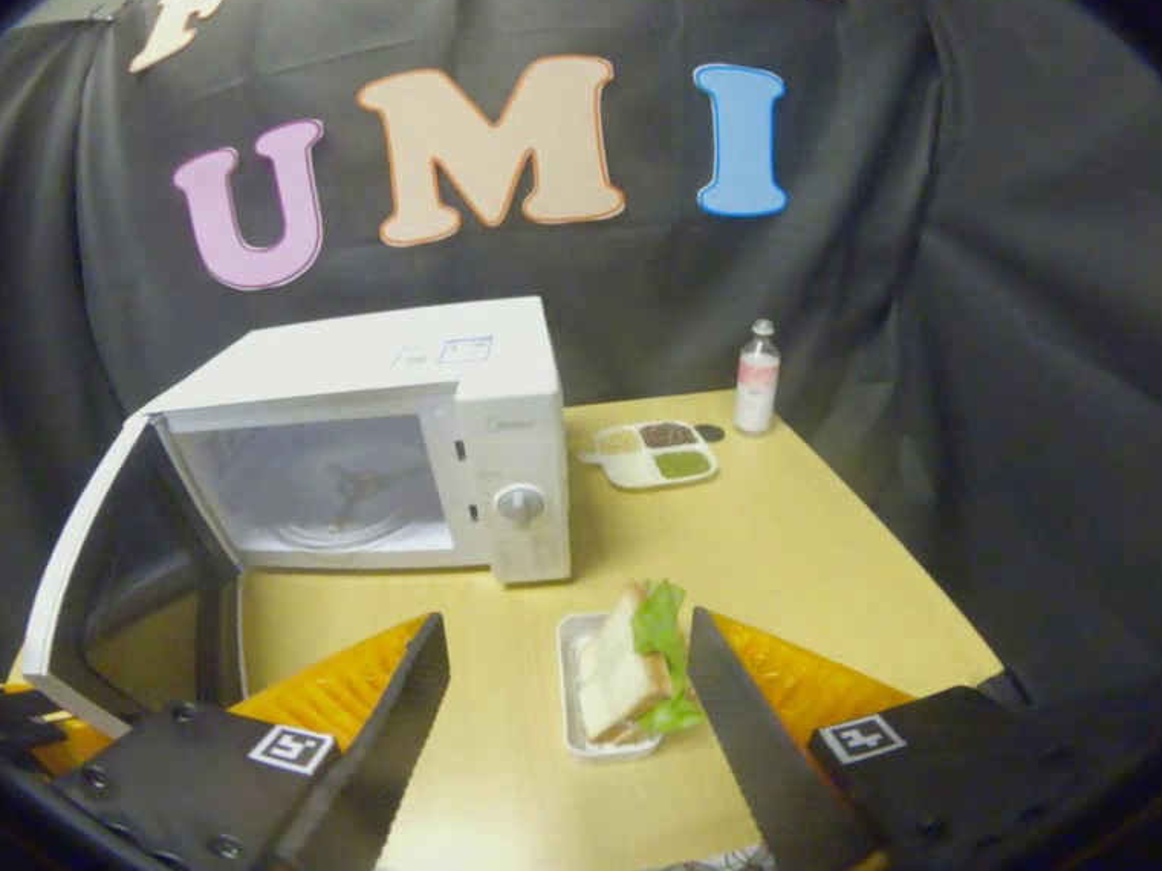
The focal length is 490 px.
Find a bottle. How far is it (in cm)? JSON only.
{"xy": [756, 379], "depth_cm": 66.0}
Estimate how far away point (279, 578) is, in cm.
49.5
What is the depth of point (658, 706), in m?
0.251
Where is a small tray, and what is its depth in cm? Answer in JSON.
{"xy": [655, 456], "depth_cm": 66.4}
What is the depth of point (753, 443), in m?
0.685
